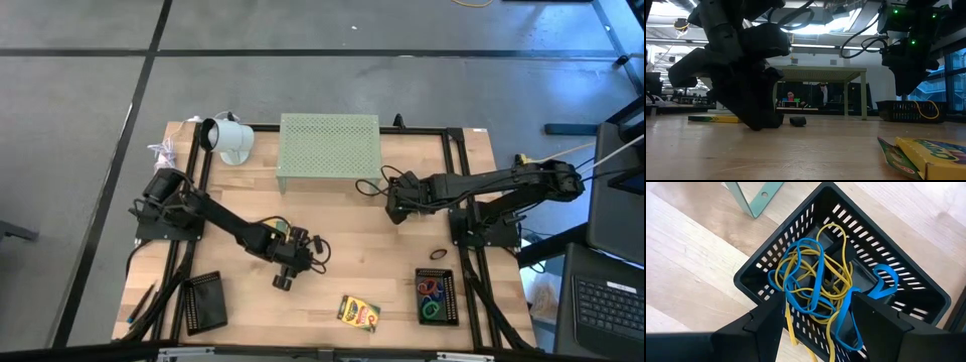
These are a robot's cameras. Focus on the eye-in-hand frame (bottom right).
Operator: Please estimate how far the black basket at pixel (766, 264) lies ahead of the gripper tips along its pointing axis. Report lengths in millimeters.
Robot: Estimated 43 millimeters.
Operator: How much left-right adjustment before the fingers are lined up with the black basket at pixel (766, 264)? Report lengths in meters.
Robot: Looks like 0.046 meters left.
